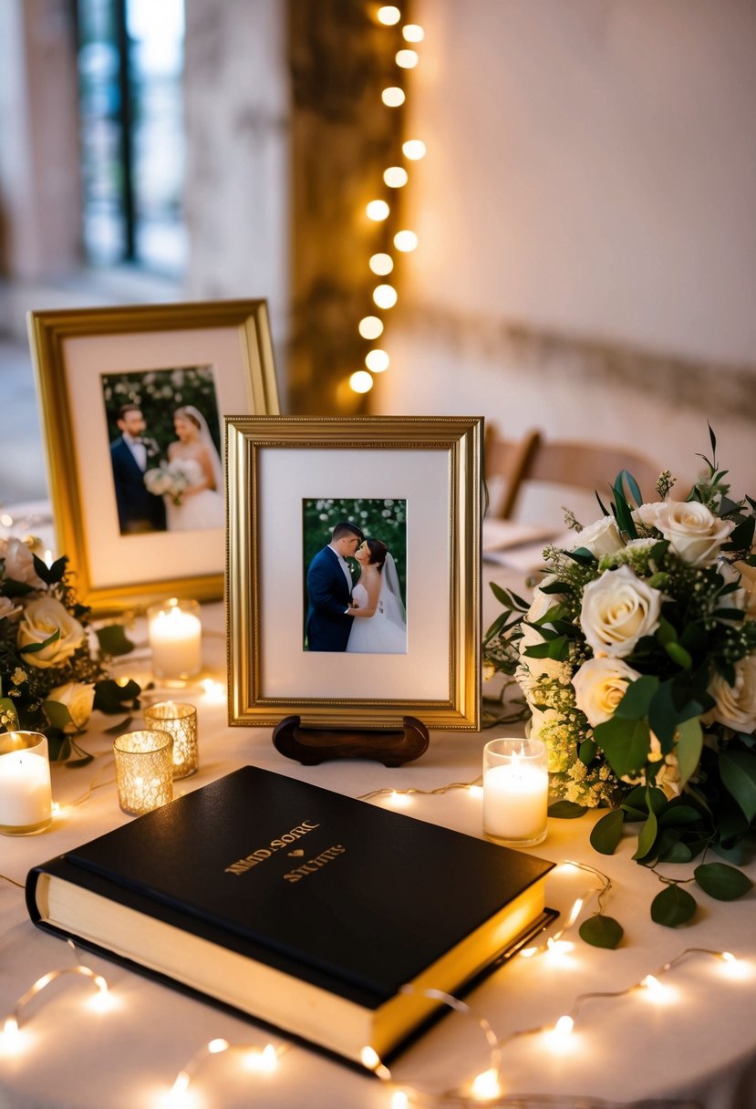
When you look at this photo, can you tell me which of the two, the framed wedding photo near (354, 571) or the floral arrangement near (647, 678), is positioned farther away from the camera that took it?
The framed wedding photo
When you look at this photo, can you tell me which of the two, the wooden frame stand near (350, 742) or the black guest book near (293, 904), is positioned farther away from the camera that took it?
The wooden frame stand
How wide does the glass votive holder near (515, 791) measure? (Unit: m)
0.042 metres
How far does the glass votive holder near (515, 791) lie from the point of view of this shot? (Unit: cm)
114.6 centimetres
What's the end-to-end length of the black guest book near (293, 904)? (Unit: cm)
29.9 centimetres
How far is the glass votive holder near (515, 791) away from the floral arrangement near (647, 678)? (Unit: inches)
4.6 inches
